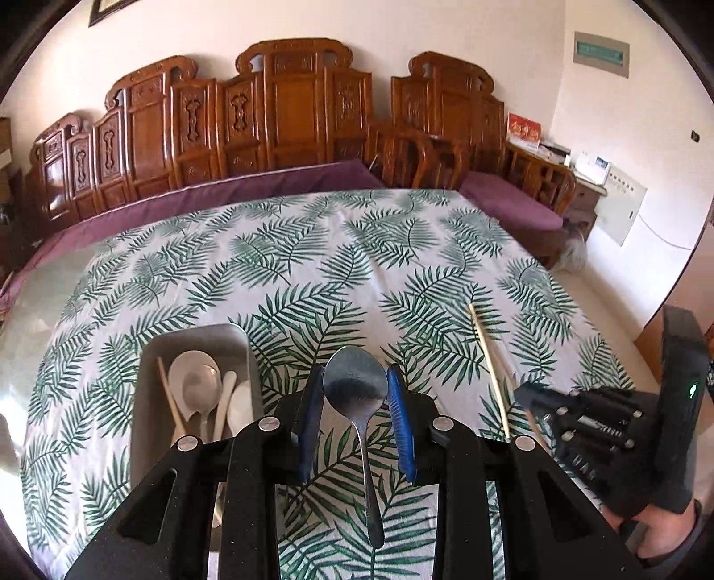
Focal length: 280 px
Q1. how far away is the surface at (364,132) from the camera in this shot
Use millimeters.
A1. Approximately 1088 millimeters.

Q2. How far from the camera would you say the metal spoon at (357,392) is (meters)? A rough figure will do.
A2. The metal spoon at (357,392) sits about 0.13 meters away.

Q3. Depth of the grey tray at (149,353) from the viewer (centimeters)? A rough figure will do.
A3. Estimated at 22 centimeters.

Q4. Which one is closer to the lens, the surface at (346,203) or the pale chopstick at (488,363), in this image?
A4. It's the pale chopstick at (488,363).

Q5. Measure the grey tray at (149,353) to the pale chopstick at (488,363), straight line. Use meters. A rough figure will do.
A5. I'd say 0.38 meters.

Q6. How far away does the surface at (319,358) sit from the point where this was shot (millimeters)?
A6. About 295 millimeters from the camera.

